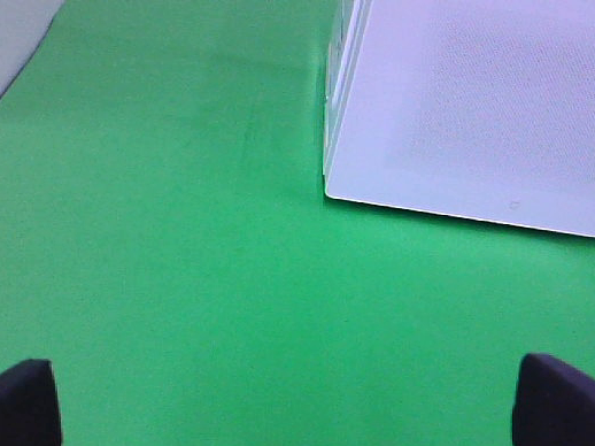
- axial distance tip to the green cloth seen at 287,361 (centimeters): 26.2
